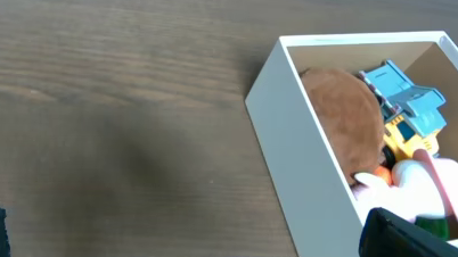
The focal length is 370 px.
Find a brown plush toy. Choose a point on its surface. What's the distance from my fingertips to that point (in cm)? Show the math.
Where the fingertips would meet: pixel (174, 228), depth ~ 9.5 cm
Brown plush toy: pixel (342, 98), depth ~ 31.8 cm
Ahead = object depth - fingertip depth = 31.8 - 9.5 = 22.3 cm
Right of the fingertips ~ 14.2 cm
Down from the fingertips ~ -3.3 cm
Distance = sqrt(ahead**2 + right**2 + down**2) = sqrt(22.3**2 + 14.2**2 + (-3.3)**2) = 26.6 cm
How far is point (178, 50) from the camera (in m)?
0.43
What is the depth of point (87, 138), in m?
0.35
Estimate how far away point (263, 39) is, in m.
0.46
